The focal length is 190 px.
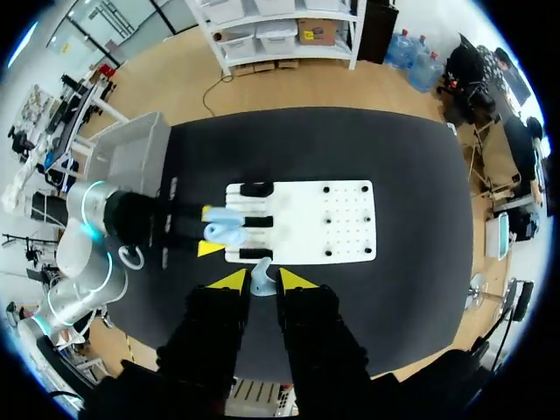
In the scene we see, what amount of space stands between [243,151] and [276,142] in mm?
75

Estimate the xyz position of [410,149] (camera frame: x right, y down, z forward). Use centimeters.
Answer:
(33.6, -13.2, 33.1)

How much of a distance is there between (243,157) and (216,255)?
215 millimetres

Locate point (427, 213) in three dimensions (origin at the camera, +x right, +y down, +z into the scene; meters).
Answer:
(0.354, 0.021, 0.302)

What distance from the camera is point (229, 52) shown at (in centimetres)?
115.1

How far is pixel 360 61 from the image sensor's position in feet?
4.013

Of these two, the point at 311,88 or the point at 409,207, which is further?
the point at 311,88

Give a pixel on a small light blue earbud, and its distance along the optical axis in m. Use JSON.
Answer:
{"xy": [261, 285], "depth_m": 0.101}

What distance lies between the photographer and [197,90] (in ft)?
4.759

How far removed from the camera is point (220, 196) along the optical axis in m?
0.383

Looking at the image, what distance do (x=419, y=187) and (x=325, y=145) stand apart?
241 mm

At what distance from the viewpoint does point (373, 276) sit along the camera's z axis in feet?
1.004

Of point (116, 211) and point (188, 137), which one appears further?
point (188, 137)

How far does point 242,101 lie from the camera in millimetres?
1328

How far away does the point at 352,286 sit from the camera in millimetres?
310

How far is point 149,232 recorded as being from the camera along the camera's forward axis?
215mm

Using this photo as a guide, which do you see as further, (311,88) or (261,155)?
(311,88)

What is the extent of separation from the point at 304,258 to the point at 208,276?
0.663 feet
